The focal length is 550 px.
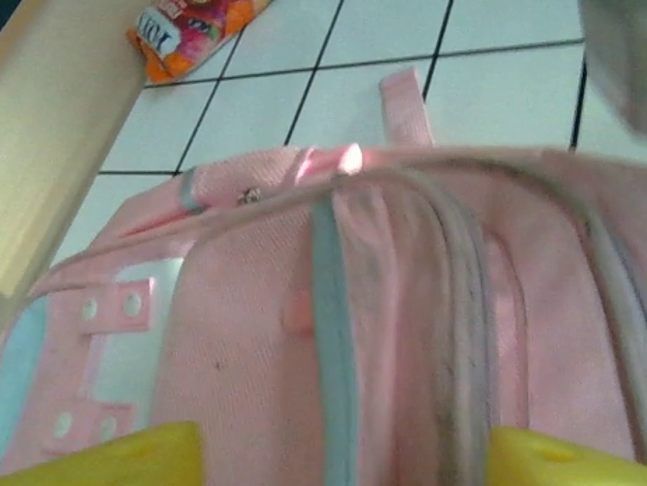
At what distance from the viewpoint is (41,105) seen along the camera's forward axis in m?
0.50

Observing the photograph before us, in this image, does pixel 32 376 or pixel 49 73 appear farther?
pixel 49 73

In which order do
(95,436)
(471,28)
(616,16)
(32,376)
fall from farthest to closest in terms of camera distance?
(471,28) > (32,376) > (95,436) > (616,16)

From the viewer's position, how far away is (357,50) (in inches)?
16.95

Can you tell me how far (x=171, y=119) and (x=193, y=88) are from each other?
3.5 centimetres

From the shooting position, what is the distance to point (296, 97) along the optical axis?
435 millimetres

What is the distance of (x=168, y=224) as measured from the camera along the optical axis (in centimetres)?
33.9

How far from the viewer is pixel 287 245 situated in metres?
0.27

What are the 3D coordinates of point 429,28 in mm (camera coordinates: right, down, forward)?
(79, -158, 408)

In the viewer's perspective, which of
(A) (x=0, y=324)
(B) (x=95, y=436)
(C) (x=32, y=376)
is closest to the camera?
(B) (x=95, y=436)

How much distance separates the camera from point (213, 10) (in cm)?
49.9

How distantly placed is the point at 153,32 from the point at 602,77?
48.5cm

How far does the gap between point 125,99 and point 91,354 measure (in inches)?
13.16

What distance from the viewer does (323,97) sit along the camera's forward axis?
42.2cm

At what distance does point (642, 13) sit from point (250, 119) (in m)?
0.38

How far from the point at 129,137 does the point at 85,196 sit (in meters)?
0.07

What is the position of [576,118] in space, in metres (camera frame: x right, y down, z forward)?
(0.147, -0.073, 0.318)

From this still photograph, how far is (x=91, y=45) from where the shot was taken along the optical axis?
21.11 inches

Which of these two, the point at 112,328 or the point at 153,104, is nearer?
the point at 112,328

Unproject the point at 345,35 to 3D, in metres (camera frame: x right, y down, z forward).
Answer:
(0.018, -0.167, 0.446)

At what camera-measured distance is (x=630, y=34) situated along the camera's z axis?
9.5 centimetres

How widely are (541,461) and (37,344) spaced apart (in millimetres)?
326

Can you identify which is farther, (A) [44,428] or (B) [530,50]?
(B) [530,50]
